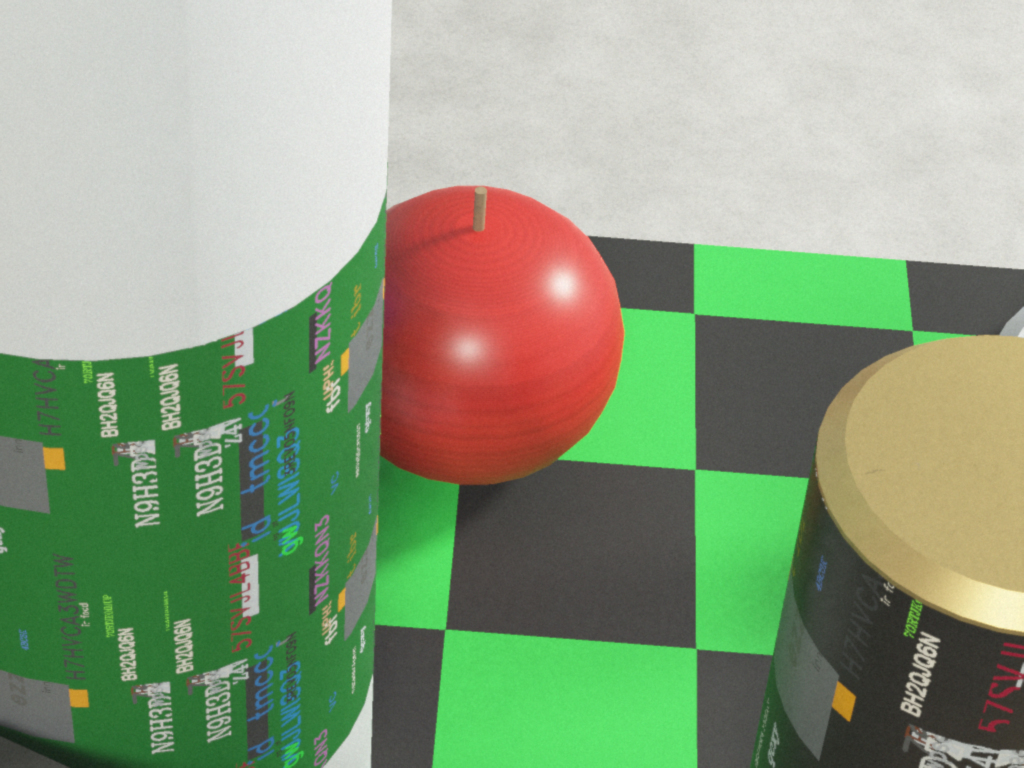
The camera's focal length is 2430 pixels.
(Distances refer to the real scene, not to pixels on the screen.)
Distance between the point at <74, 411> and the point at <504, 221> please -> 0.182 meters
Next: the point at <504, 221> or the point at <74, 411>, which is closer to the camera? -> the point at <74, 411>
For this image, determine the depth of the point at <46, 308>. -> 0.333 meters
Compute the depth difference, the point at <614, 543> minus the point at <807, 561>. -> 0.139 meters
The point at <424, 183> closer than 3 meters to the lens? Reply YES or NO. -> YES
Quick one: depth of the point at <211, 732>? -> 0.404 meters
